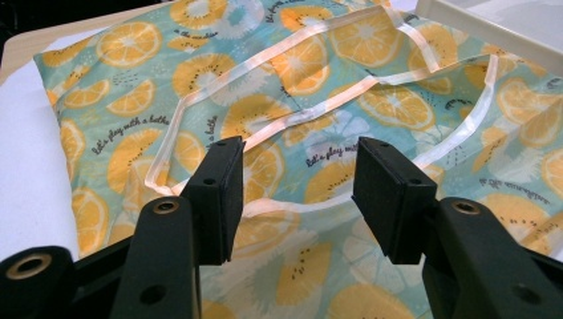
(1) Work out how far point (440,277) is from the camera's viewpoint.
[1] 14.4 centimetres [2] 7.0 centimetres
Solution: [2]
(2) Is point (226,20) more than 54 centimetres from where the picture was taken?
[1] Yes [2] No
Solution: [2]
(3) depth of point (476,133)
[1] 16.2 centimetres [2] 8.8 centimetres [3] 29.7 centimetres
Solution: [1]
(4) Estimate the camera's range to point (498,225).
[1] 27.8 centimetres [2] 6.6 centimetres [3] 17.2 centimetres [4] 10.7 centimetres
Solution: [2]
